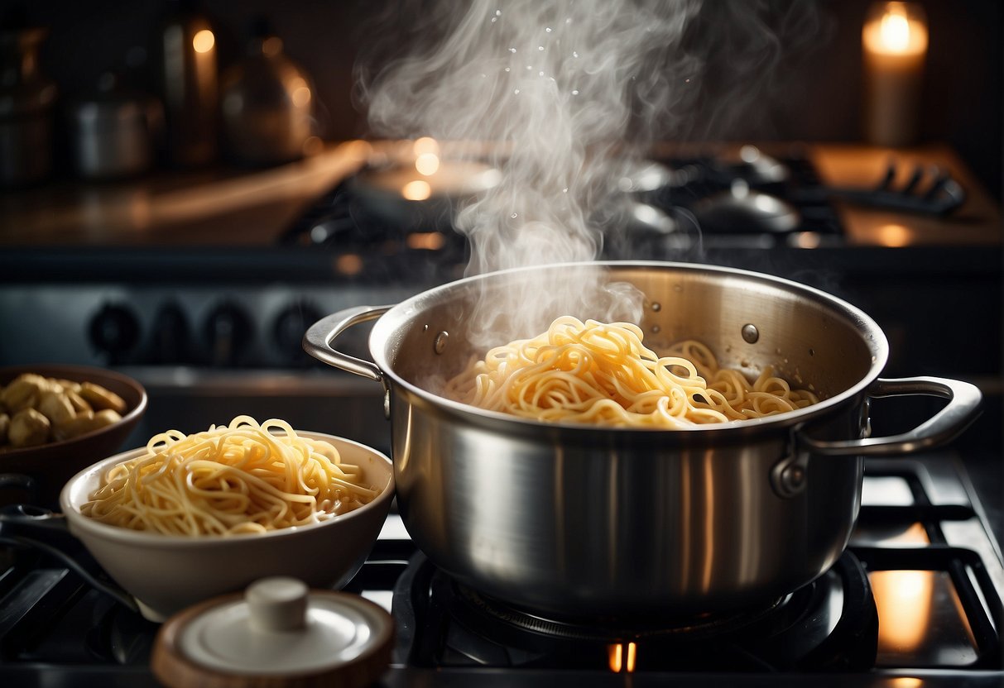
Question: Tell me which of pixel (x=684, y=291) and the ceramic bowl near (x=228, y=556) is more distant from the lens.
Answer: pixel (x=684, y=291)

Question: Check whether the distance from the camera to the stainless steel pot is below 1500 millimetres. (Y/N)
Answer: Y

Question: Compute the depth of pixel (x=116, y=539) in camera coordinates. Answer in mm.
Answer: 827

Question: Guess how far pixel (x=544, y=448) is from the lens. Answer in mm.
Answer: 791

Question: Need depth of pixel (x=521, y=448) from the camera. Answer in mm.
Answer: 796

